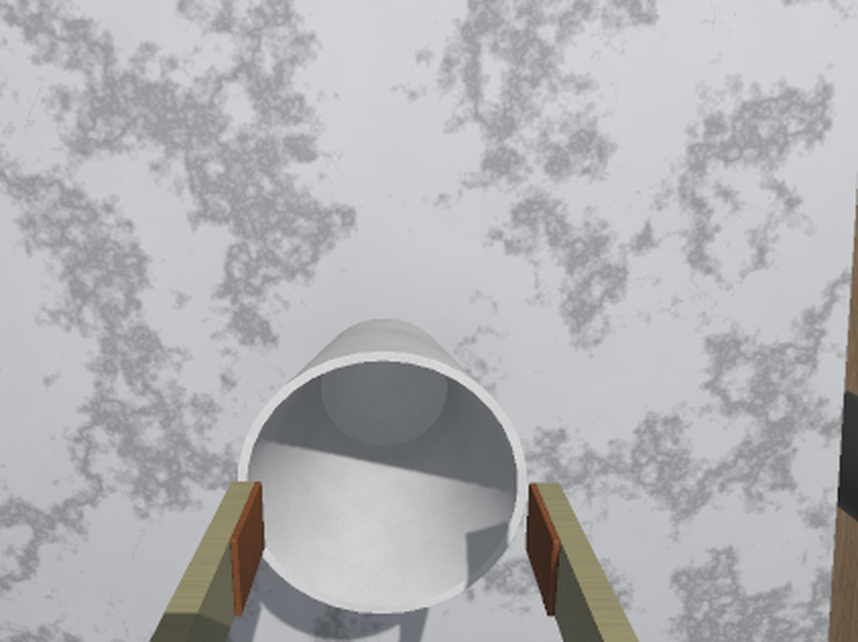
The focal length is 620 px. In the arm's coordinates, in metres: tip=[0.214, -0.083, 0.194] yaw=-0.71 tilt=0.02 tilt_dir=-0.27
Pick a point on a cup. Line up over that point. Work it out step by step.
Cup: pixel (385, 474)
Going straight down, the gripper lands at: (391, 369)
Gap right in the picture ≈ -0.003 m
Gap up in the picture ≈ -0.041 m
Picture right, in the arm's axes = (cos(yaw), sin(yaw)) = (cos(-0.71), sin(-0.71)) = (0.758, -0.652)
Picture up, in the arm's axes = (-sin(yaw), cos(yaw)) = (0.652, 0.758)
Move = gap right * picture right + gap up * picture up = -0.003 * (0.758, -0.652) + (-0.041) * (0.652, 0.758) = (-0.029, -0.029) m
Goal = tip + move = (0.214, -0.083) + (-0.029, -0.029) = (0.185, -0.112) m
Distance to move = sqrt((-0.029)^2 + (-0.029)^2) = 0.041 m
Lined up before the move (within 0.02 m)? 0.041 >= 0.02, so no
